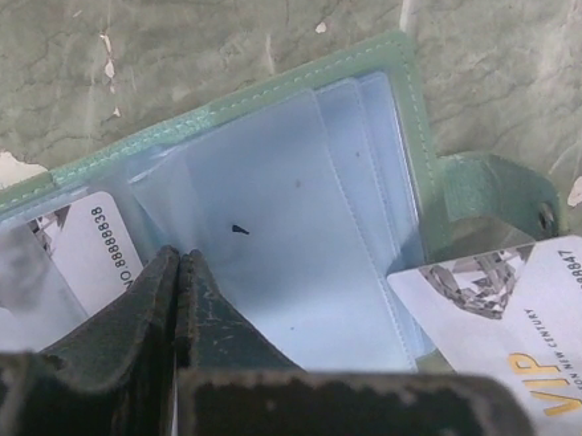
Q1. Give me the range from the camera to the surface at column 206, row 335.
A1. around 8.8 centimetres

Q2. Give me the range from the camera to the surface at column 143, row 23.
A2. around 13.5 centimetres

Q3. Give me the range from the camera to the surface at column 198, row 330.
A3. around 9.0 centimetres

